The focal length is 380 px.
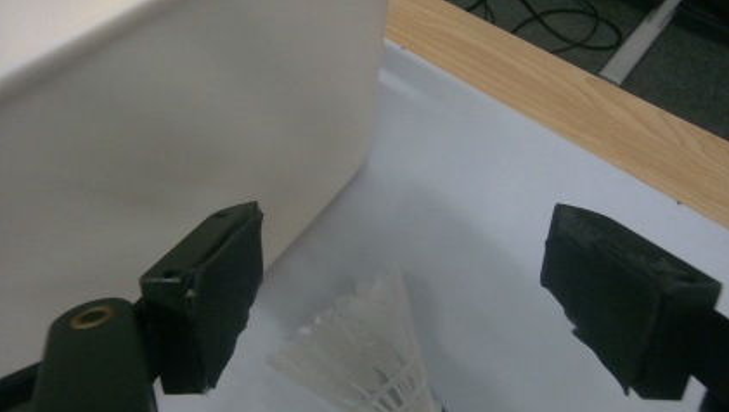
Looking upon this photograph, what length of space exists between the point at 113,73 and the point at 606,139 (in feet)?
0.976

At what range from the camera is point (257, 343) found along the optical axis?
0.567ft

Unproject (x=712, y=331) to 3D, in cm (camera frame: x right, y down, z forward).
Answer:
(5.6, 2.0, 6.1)

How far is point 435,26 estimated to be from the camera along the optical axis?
0.317 m

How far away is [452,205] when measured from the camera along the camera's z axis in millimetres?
212

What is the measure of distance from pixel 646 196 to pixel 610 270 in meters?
0.190

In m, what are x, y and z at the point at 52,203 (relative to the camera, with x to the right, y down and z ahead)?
(-0.055, 0.000, 0.066)

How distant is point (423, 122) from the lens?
0.786ft

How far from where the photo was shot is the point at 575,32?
4.161ft

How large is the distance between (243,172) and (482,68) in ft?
0.834

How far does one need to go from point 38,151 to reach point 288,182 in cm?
8.7

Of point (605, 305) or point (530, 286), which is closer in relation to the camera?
point (605, 305)

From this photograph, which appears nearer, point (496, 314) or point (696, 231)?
point (496, 314)

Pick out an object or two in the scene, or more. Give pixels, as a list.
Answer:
- white shuttlecock (371,354)

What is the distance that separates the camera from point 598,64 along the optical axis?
1196mm

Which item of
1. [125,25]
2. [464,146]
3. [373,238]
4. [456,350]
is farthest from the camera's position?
[464,146]

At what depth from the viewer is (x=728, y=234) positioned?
8.22 inches

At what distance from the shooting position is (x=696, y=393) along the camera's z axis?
0.172 metres
